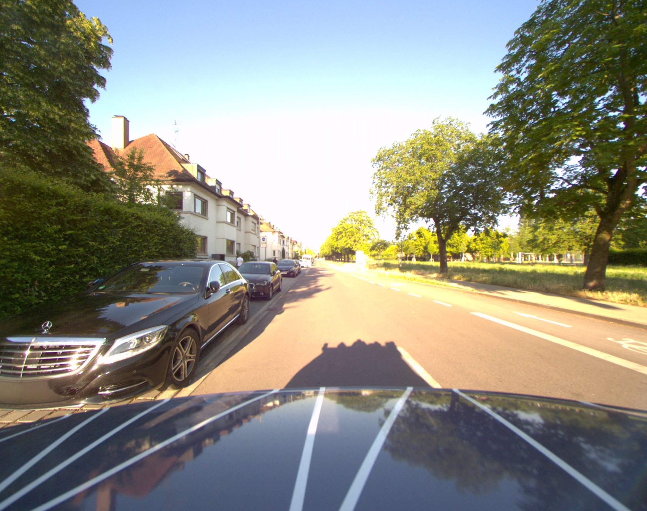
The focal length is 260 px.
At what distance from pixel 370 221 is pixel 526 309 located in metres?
48.7

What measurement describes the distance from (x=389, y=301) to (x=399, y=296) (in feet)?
3.81

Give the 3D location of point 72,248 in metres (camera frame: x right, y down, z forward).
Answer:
(-5.96, -0.18, 6.13)

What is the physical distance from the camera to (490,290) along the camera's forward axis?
1086cm

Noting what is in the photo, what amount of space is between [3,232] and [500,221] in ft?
67.1

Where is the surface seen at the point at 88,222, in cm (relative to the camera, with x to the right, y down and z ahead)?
(-595, -83, 656)

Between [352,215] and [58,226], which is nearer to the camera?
[58,226]

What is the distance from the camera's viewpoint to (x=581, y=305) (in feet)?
24.8

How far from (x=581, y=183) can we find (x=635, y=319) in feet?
23.6

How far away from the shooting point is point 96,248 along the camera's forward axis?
22.3 feet

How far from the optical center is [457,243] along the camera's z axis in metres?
64.1

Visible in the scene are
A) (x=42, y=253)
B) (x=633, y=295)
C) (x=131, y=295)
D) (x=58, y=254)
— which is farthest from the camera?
(x=633, y=295)

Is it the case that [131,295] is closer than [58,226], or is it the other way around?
[131,295]

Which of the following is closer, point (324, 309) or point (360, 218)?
point (324, 309)

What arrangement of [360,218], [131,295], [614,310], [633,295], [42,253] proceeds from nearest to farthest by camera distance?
1. [131,295]
2. [42,253]
3. [614,310]
4. [633,295]
5. [360,218]

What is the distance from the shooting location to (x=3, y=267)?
4.79 m

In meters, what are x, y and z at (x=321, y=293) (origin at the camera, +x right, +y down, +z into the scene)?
(-0.11, 1.78, 11.98)

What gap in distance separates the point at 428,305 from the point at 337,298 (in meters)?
3.53

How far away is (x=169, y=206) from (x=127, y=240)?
244 inches

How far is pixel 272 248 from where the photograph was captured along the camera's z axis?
51389 millimetres

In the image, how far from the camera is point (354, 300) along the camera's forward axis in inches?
394

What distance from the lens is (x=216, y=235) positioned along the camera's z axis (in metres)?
23.2

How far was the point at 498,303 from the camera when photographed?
8.52 meters
